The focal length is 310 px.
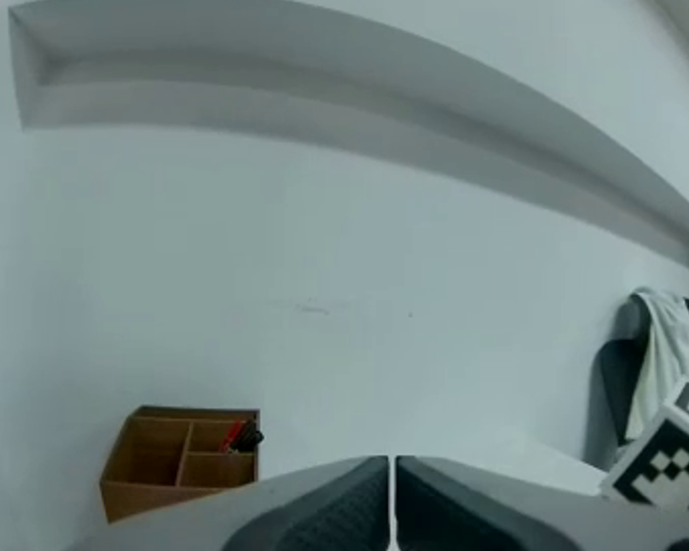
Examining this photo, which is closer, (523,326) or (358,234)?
(358,234)

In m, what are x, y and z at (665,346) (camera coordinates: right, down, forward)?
(0.877, 0.182, 0.562)

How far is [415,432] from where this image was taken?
52.5 cm

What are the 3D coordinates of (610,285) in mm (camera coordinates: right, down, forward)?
(780, 17, 707)

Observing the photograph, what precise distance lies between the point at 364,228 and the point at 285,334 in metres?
0.226

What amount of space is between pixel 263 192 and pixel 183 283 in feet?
0.633

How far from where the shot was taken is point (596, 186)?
72.3cm

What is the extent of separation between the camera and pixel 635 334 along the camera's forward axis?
0.640 metres

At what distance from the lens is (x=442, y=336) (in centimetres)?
55.6

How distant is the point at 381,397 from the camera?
20.31 inches

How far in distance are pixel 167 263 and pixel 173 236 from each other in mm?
42

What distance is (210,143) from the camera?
488 millimetres

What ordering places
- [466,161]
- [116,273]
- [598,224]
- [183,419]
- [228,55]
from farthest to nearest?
[598,224] → [466,161] → [228,55] → [116,273] → [183,419]

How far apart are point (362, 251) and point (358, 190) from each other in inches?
4.37

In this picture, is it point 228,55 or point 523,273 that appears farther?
point 523,273

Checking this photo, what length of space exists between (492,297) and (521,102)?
41.0cm

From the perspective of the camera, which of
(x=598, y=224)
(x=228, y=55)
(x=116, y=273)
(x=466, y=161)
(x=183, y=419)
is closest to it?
(x=183, y=419)

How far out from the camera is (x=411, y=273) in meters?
0.552

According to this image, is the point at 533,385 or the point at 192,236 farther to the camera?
the point at 533,385

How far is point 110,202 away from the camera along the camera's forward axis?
443 mm

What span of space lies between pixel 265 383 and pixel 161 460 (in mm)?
194

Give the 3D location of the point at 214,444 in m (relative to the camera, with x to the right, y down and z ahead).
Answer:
(-0.185, 0.228, 0.377)

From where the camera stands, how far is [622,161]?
1.960 ft
